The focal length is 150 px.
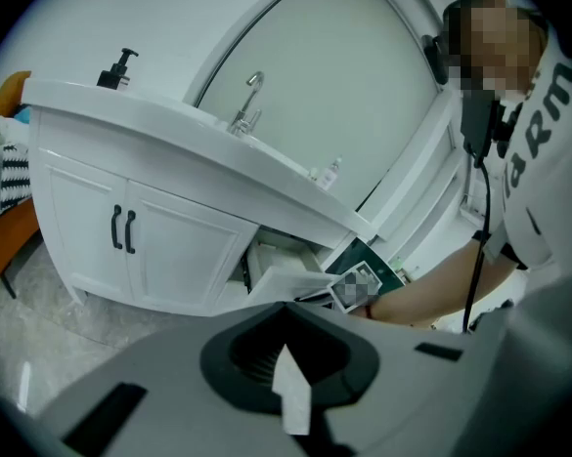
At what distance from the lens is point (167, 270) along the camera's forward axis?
13.00 inches

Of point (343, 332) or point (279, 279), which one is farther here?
point (279, 279)

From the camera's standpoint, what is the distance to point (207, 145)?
186 mm

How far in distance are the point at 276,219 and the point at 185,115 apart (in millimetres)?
261

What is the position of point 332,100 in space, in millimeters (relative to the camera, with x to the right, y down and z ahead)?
(297, -819, 744)

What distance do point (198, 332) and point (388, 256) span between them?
2379 millimetres

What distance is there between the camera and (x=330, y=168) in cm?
60.3

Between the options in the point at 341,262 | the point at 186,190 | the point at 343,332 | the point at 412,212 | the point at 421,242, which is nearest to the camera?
the point at 343,332

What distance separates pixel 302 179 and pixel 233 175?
0.13 metres

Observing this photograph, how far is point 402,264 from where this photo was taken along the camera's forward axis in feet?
7.24

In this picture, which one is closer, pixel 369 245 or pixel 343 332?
pixel 343 332

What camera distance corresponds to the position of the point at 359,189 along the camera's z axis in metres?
1.26

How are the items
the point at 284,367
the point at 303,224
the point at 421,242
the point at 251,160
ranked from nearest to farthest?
the point at 251,160 → the point at 303,224 → the point at 284,367 → the point at 421,242

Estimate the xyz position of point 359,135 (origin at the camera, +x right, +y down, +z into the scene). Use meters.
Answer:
(0.548, -0.703, 0.938)

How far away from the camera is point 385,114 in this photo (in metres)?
0.88

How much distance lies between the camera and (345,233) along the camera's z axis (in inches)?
18.33

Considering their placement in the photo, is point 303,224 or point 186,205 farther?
point 303,224

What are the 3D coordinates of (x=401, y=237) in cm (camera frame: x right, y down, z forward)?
(162.1, 12.5, 176.8)

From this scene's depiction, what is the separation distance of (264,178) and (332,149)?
0.94 metres

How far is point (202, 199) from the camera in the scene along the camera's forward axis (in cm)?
26.1

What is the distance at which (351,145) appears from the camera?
38.44 inches

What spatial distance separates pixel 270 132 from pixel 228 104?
0.28 metres

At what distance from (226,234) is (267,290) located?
0.16m
